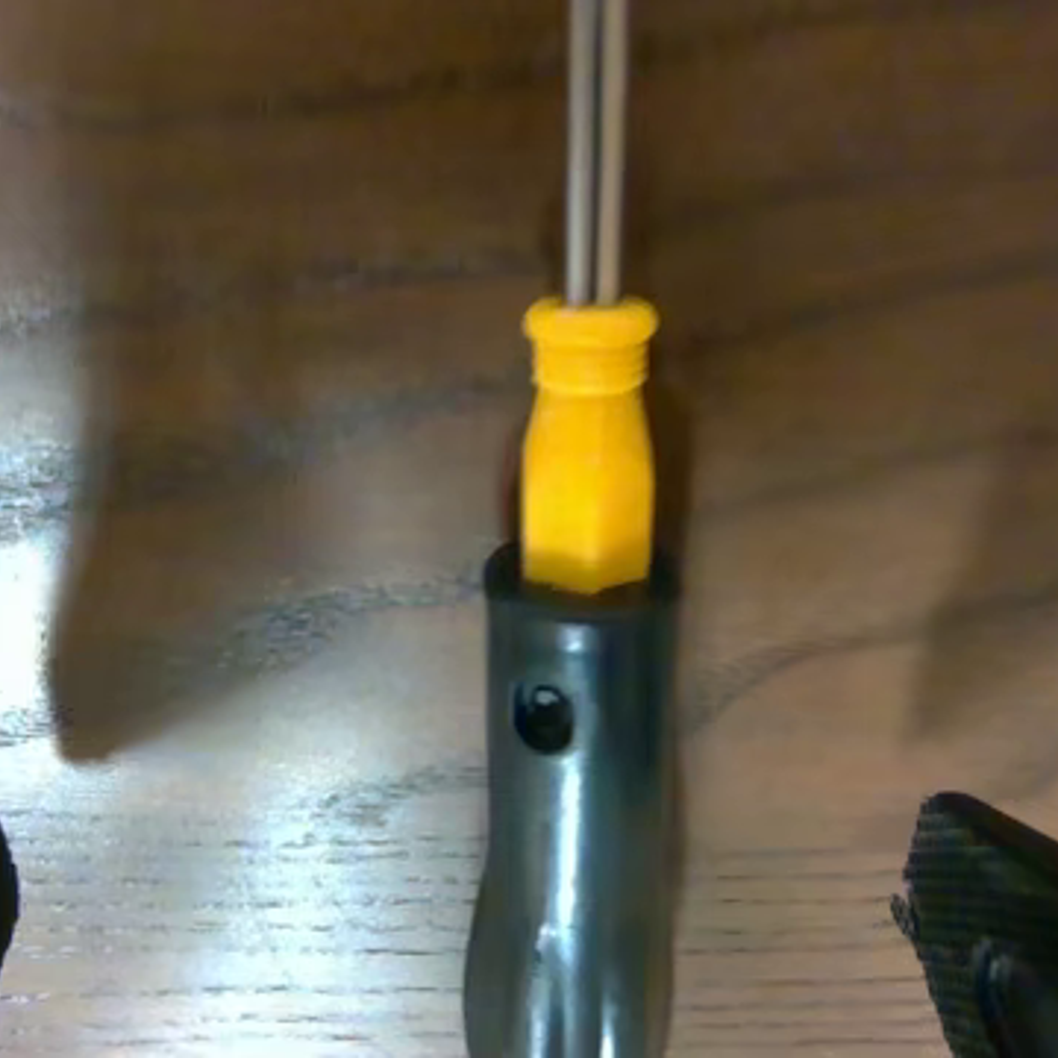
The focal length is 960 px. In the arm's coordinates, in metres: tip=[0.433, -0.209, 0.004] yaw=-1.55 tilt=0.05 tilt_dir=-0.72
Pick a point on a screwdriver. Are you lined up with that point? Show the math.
Screwdriver: at (589, 442)
Spot straight below the gripper: (435, 785)
Gap right in the image ~ 0.012 m
Gap up in the image ~ 0.045 m
Image right, in the arm's axes = (cos(yaw), sin(yaw)) = (cos(-1.55), sin(-1.55)) = (0.021, -1.000)
Image up, in the arm's axes = (-sin(yaw), cos(yaw)) = (1.000, 0.021)
Move = gap right * image right + gap up * image up = 0.012 * (0.021, -1.000) + 0.045 * (1.000, 0.021) = (0.045, -0.011) m
Target = tip + move = (0.433, -0.209) + (0.045, -0.011) = (0.478, -0.220) m
Length of the move = sqrt(0.045**2 + (-0.011)**2) = 0.046 m
Lined up (within 0.02 m)? 0.046 >= 0.02, so no
